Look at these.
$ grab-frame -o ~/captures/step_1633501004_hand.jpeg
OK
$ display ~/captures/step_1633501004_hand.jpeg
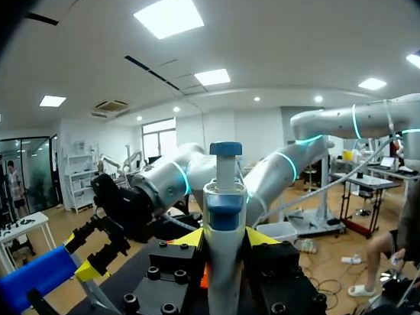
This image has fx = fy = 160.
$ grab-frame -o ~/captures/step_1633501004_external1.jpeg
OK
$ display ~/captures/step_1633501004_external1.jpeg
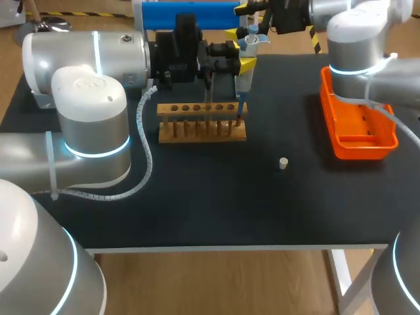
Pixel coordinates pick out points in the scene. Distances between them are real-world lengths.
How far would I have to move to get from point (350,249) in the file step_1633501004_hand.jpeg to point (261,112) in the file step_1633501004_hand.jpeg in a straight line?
4.68 metres
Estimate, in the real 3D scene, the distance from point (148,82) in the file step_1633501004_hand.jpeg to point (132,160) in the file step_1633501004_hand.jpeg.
1.60 metres
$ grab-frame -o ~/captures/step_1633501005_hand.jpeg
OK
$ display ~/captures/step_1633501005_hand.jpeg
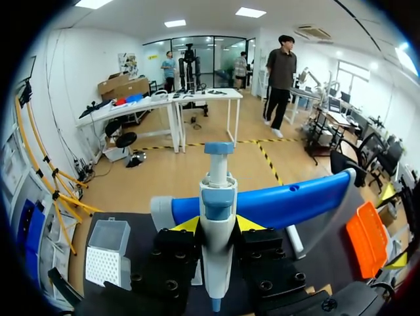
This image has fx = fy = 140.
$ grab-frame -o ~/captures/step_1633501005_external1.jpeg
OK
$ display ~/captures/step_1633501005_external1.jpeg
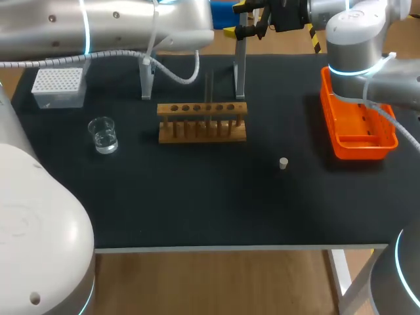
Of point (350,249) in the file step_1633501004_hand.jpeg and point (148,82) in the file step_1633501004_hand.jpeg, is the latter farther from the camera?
yes
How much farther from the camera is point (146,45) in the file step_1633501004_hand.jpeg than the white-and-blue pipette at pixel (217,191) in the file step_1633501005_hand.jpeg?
1.53 metres
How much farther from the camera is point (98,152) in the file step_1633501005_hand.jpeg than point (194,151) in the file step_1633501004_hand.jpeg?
1.47 metres
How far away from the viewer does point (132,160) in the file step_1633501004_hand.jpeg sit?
3.16 metres
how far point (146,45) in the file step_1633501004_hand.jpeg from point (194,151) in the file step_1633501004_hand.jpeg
2.07 metres
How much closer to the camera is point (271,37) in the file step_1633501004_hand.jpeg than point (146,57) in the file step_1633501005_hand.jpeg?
2.00 metres
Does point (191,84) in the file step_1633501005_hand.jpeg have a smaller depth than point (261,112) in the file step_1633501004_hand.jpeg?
yes
